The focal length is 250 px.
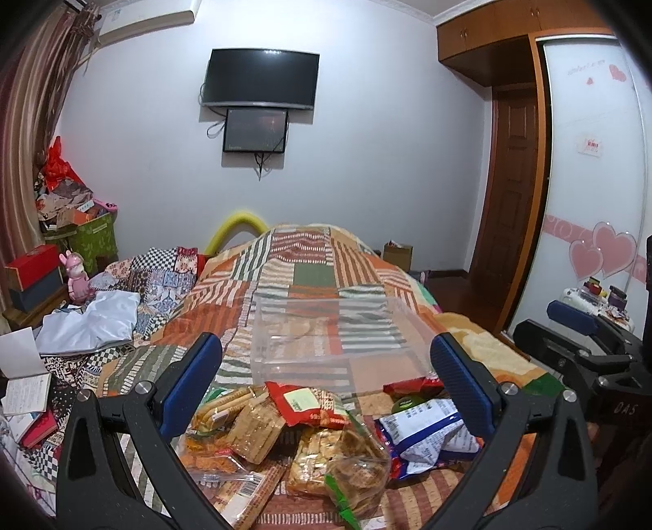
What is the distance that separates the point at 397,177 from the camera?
5.962 ft

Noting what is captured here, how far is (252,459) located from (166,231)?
1.726 m

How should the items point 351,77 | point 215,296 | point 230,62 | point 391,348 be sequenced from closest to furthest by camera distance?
point 391,348
point 215,296
point 230,62
point 351,77

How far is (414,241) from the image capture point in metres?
2.082

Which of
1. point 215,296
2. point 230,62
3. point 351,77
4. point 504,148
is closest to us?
point 215,296

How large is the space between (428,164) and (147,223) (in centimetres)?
221.2

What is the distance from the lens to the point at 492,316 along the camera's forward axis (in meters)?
1.689

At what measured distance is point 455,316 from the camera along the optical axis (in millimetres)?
551

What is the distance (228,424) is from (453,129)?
2.415m

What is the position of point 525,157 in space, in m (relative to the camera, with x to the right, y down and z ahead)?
(1.699, -0.904, 1.499)

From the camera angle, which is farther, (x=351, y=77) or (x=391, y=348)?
(x=351, y=77)

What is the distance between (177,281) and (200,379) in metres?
1.006

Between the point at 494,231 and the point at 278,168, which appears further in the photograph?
the point at 494,231

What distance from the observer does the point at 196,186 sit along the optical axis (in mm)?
1445

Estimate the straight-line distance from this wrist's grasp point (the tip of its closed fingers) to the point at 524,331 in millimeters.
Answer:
116

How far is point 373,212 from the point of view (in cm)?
187.1

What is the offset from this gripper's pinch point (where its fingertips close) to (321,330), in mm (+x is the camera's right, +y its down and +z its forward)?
(-10, 92, 335)

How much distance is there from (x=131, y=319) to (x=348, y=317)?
639 millimetres

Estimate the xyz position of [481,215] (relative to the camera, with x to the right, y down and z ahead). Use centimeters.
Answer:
(153.6, -47.6, 211.1)

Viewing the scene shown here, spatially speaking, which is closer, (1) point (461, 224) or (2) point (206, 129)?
(2) point (206, 129)

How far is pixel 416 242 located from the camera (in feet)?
6.869

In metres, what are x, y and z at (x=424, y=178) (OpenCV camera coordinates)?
(0.805, -0.698, 1.886)

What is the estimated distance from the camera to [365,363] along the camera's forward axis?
0.360 m

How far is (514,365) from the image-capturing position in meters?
0.350

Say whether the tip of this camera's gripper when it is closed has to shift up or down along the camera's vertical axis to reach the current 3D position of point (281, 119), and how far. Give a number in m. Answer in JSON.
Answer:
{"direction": "up", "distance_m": 0.940}

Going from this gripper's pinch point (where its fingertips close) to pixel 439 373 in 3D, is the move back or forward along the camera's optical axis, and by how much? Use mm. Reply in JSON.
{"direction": "back", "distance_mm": 34}

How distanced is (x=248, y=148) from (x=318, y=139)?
482mm
